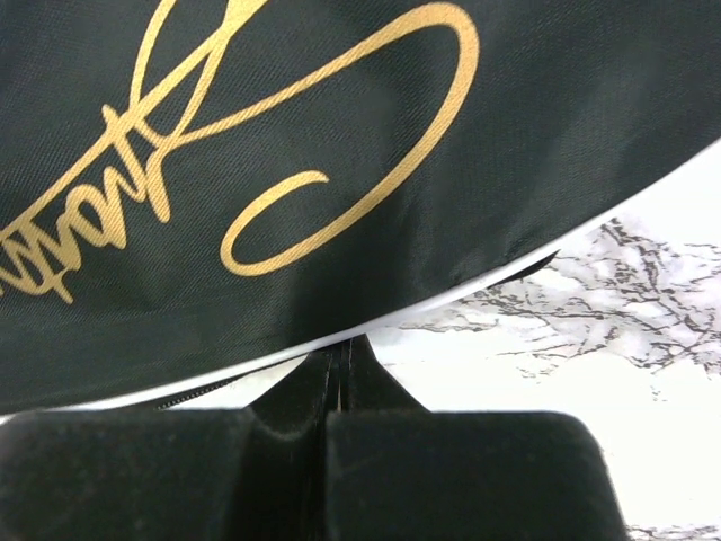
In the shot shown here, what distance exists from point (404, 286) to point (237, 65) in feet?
0.25

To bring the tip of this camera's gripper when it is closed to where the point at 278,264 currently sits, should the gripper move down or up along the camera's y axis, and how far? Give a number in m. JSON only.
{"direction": "up", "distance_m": 0.022}

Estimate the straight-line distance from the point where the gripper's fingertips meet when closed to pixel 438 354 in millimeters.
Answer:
35

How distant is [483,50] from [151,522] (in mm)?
114

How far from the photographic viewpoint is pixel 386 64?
0.353ft

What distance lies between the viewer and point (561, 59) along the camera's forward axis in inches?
4.31

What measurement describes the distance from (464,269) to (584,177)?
0.04 metres

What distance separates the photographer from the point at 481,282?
5.50 inches

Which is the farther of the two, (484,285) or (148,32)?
(484,285)

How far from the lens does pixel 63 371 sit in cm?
14.3

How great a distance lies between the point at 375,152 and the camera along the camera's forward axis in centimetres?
11.8

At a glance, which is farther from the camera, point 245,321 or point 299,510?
point 245,321

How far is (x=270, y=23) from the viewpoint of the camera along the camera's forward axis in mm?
102

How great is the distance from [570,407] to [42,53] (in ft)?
0.66

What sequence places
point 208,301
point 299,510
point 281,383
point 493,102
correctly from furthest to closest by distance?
point 208,301
point 493,102
point 281,383
point 299,510

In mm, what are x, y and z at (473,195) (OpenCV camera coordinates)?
(32, -22, 127)

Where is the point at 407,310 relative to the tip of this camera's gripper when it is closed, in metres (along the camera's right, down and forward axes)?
(0.020, -0.007, -0.005)

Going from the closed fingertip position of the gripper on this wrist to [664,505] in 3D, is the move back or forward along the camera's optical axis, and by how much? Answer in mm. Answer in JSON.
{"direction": "forward", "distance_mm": 53}

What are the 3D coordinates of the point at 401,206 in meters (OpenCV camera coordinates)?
(0.011, -0.019, 0.126)

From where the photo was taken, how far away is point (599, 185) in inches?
4.99

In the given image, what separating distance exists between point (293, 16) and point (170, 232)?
0.219ft

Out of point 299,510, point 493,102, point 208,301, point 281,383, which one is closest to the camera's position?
point 299,510

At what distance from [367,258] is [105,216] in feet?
0.25

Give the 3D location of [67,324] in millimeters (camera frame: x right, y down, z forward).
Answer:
(-94, 16, 139)

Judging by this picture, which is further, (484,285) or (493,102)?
(484,285)

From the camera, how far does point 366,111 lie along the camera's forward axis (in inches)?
4.45

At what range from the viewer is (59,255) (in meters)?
0.13
